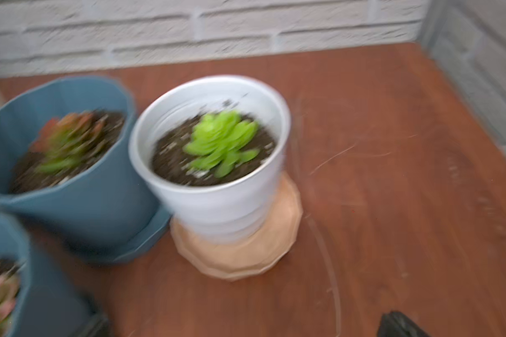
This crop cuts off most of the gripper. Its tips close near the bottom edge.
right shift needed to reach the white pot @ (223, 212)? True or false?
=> False
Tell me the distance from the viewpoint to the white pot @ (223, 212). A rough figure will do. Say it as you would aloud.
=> Twenty-two centimetres
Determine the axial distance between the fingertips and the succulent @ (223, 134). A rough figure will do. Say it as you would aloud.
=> Sixteen centimetres
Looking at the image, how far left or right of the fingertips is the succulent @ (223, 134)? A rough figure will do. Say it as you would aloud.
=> Two centimetres left
